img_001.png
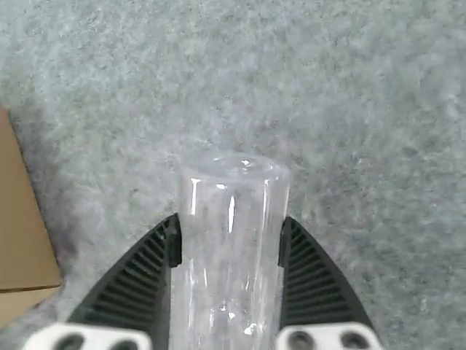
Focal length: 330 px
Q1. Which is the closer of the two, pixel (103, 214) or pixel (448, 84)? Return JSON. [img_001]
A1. {"answer": "pixel (448, 84)"}

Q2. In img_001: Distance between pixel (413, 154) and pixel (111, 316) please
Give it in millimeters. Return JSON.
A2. {"answer_mm": 158}

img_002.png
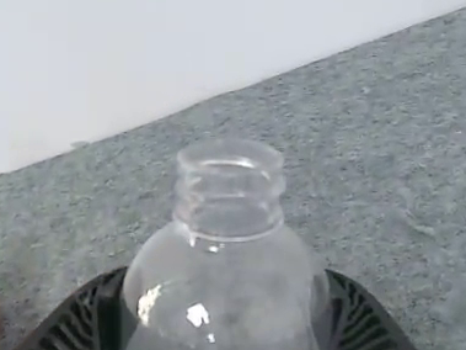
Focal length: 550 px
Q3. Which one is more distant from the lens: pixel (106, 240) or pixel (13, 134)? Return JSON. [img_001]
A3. {"answer": "pixel (13, 134)"}

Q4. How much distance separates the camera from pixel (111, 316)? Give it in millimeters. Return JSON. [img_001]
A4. {"answer_mm": 82}

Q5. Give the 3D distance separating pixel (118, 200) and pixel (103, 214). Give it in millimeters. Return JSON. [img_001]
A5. {"answer_mm": 14}

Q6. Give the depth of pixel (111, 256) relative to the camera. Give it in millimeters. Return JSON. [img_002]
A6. {"answer_mm": 358}

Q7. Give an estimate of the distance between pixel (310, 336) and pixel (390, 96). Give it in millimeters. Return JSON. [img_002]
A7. {"answer_mm": 330}

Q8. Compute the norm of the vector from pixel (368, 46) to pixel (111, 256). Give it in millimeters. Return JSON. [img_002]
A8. {"answer_mm": 281}

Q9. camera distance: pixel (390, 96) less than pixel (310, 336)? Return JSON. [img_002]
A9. {"answer": false}

